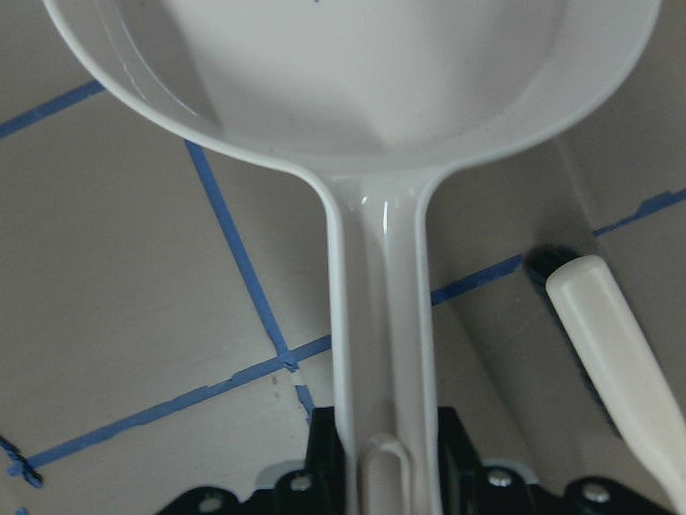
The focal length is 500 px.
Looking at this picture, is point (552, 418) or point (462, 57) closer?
point (462, 57)

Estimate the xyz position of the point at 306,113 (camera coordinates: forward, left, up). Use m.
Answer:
(0.202, 0.016, 0.059)

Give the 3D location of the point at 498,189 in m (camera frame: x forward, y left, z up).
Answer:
(0.337, -0.104, 0.048)

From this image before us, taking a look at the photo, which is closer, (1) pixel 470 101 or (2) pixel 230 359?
(1) pixel 470 101

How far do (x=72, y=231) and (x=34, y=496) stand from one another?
199 mm

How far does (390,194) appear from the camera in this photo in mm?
151

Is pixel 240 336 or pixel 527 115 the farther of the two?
pixel 240 336

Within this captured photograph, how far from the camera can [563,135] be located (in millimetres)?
334

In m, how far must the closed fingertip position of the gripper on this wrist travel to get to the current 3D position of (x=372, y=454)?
0.02

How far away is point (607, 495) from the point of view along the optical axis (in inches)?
4.05

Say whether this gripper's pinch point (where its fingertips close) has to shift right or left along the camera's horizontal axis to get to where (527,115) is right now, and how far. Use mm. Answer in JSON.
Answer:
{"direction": "right", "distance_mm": 56}

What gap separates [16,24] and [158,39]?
0.723ft

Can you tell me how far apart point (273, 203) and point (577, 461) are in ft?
0.92

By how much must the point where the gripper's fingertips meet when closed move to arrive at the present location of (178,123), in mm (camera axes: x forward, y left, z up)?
(0, 66, 101)

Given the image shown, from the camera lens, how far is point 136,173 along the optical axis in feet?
1.12

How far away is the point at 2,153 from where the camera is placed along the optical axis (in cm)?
34.4

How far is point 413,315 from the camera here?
14.6cm

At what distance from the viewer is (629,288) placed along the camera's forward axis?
34.0 centimetres

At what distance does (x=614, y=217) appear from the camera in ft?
1.10

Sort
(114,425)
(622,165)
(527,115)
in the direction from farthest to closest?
1. (114,425)
2. (622,165)
3. (527,115)

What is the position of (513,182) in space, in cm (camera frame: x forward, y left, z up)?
(33.7, -11.4, 5.2)

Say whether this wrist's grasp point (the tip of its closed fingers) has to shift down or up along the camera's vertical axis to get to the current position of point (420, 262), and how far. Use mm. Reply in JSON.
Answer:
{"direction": "up", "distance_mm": 57}

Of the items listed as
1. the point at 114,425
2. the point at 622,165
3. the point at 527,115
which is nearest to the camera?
the point at 527,115

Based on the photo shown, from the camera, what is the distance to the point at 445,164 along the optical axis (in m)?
0.15

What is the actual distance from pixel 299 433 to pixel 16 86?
0.31 m

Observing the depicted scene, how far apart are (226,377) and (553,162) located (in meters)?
0.27

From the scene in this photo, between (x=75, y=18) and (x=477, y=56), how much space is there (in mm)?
149
